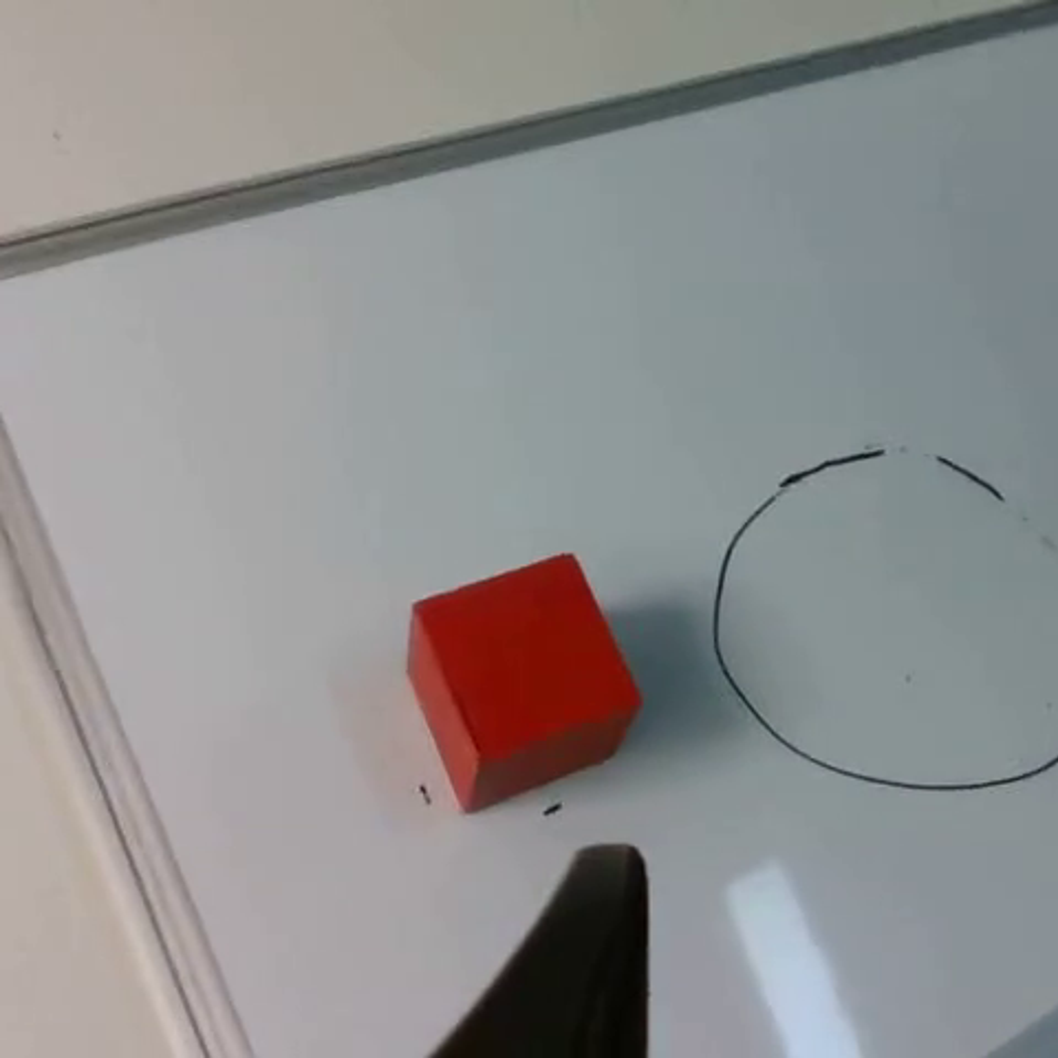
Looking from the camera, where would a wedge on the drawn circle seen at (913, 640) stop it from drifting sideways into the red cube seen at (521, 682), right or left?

left

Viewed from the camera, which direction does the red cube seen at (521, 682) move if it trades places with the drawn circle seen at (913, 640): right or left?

right

